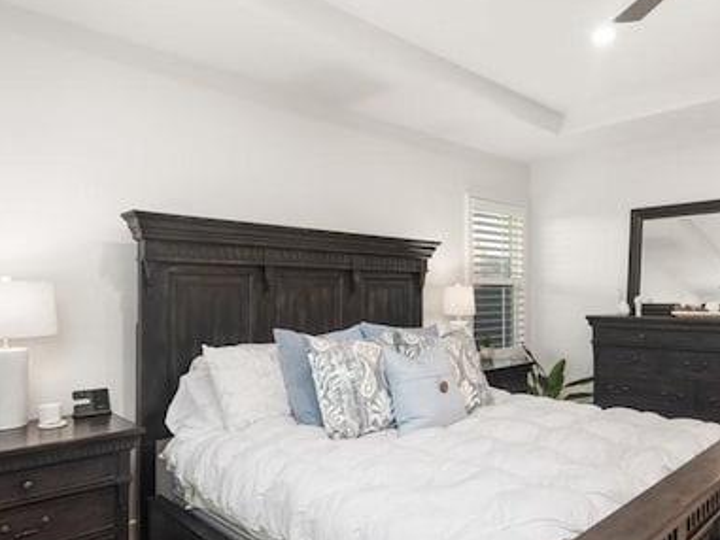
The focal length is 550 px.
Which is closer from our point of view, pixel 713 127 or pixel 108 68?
pixel 108 68

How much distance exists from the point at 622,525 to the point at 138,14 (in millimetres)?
2833

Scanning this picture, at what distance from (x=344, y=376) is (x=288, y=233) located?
113 centimetres

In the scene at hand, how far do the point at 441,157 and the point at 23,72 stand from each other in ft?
9.31

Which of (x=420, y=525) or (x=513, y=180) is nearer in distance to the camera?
(x=420, y=525)

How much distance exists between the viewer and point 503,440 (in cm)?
217

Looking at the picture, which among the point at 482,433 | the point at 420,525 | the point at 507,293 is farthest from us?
the point at 507,293

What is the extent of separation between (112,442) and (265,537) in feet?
2.64

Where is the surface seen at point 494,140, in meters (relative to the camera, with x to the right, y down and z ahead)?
(1.12, -1.06, 4.51)

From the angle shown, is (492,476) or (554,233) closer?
(492,476)

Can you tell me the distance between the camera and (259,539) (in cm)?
199

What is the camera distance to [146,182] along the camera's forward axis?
3.05 meters

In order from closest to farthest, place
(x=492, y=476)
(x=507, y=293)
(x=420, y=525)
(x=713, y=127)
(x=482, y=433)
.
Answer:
(x=420, y=525) < (x=492, y=476) < (x=482, y=433) < (x=713, y=127) < (x=507, y=293)

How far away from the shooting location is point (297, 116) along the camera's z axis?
3.67 m

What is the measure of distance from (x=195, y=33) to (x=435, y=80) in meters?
1.34

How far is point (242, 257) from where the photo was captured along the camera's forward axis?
3.12 m

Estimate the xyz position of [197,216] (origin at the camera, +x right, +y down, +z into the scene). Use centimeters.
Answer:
(-88, -29, 317)

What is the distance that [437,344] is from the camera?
279 centimetres

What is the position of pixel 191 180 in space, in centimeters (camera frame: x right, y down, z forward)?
(-91, -49, 321)

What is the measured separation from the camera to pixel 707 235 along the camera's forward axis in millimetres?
4063

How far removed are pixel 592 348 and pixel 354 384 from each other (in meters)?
2.89

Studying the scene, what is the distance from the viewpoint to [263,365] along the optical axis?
2.69 meters

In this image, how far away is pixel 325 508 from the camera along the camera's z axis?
165 cm
